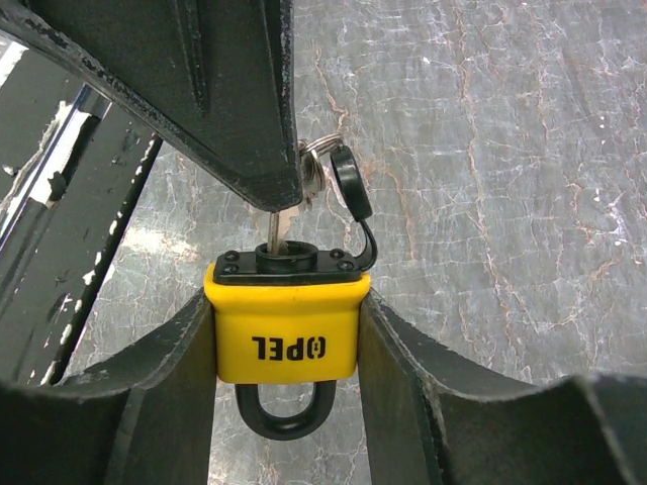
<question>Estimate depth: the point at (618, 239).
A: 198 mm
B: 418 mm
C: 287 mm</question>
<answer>C</answer>
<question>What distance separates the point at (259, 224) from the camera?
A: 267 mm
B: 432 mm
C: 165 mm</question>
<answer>A</answer>
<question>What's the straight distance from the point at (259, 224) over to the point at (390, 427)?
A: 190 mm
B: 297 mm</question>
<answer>A</answer>
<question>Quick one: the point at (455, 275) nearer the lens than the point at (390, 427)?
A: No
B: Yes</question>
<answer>A</answer>
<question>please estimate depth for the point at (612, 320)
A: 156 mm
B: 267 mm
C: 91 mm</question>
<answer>B</answer>
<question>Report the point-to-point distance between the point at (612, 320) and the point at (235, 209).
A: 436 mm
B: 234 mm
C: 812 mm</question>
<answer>B</answer>
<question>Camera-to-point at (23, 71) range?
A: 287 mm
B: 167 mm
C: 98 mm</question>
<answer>A</answer>
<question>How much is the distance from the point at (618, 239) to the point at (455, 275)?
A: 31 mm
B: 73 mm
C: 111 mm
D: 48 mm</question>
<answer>C</answer>
